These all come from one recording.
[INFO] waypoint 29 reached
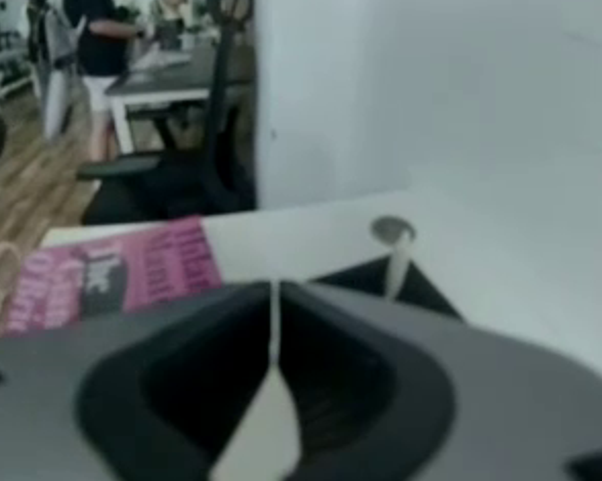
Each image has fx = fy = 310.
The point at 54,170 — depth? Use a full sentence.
The camera sees the point at 54,170 at a depth of 182.6 cm.
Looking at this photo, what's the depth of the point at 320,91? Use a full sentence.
The point at 320,91 lies at roughly 66.1 cm from the camera.
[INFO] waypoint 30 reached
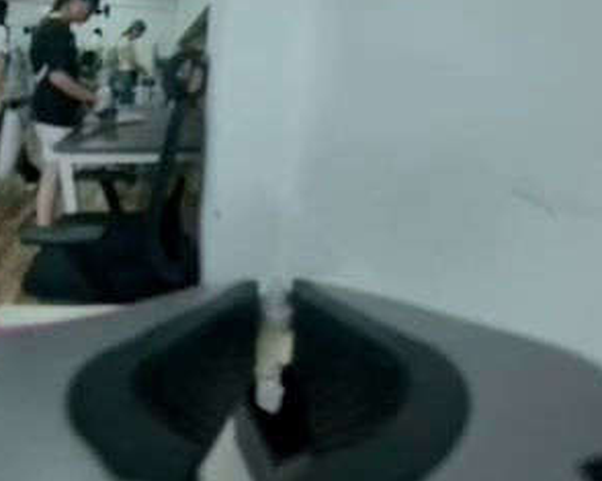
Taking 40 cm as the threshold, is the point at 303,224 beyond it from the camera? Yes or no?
Yes.
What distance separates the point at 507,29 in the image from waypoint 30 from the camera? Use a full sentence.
The point at 507,29 in the image from waypoint 30 appears at a camera distance of 23.8 cm.
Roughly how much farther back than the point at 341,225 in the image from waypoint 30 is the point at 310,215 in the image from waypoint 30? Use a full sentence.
Along the optical axis, the point at 310,215 in the image from waypoint 30 lies beyond the point at 341,225 in the image from waypoint 30 by 12.1 cm.
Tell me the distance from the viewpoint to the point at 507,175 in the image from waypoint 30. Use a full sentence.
The point at 507,175 in the image from waypoint 30 lies at roughly 29.3 cm from the camera.
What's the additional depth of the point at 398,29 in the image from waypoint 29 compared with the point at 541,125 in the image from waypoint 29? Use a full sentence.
From the camera, the point at 398,29 in the image from waypoint 29 is more distant than the point at 541,125 in the image from waypoint 29 by 17.1 cm.
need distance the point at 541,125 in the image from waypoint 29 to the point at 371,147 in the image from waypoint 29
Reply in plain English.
Straight-line distance, the point at 541,125 in the image from waypoint 29 to the point at 371,147 in the image from waypoint 29: 40.0 cm.
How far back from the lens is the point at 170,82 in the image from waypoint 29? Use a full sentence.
The point at 170,82 in the image from waypoint 29 appears at a camera distance of 116.9 cm.
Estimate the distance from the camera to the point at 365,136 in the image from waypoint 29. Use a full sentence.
The z-distance from the camera to the point at 365,136 in the image from waypoint 29 is 66.6 cm.
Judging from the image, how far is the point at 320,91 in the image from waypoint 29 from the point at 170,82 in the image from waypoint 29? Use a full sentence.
Between the point at 320,91 in the image from waypoint 29 and the point at 170,82 in the image from waypoint 29, the distance is 88.2 cm.
